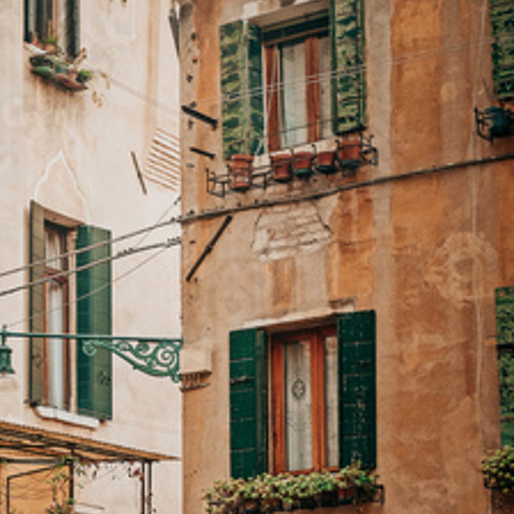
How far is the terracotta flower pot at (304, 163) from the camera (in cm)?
1397.7
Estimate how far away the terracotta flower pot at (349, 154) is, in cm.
1366.4
